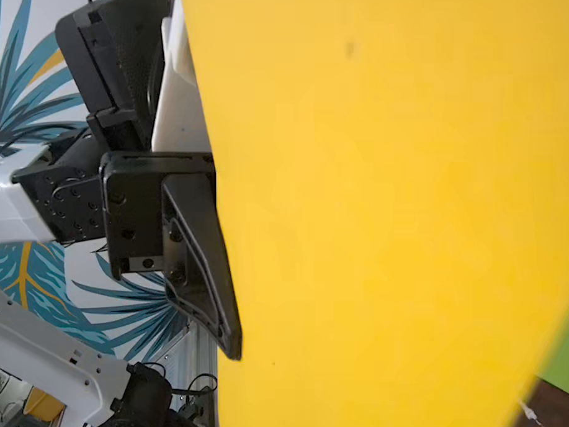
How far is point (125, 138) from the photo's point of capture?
0.275m

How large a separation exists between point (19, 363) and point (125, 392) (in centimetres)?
11.5

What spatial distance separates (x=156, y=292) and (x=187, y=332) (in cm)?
9.8

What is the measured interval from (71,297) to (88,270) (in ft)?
0.218

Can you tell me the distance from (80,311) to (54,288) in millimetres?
64

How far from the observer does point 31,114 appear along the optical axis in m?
0.644

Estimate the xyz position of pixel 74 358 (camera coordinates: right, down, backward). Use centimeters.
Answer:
(-23.2, 14.9, -43.4)

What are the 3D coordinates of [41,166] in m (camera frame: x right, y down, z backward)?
(-0.170, -0.029, -0.288)

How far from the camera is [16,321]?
16.25 inches

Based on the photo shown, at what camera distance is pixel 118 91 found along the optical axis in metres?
0.254

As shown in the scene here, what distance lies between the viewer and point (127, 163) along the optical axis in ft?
0.623

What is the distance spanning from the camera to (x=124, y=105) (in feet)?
0.847

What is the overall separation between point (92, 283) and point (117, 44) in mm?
623

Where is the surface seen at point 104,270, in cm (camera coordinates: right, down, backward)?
(-33.5, 9.9, -75.1)

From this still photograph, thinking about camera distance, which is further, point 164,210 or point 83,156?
point 83,156

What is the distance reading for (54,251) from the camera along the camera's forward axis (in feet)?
2.369

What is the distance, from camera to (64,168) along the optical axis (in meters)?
0.278

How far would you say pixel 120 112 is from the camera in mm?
261

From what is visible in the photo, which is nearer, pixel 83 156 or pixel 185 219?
pixel 185 219
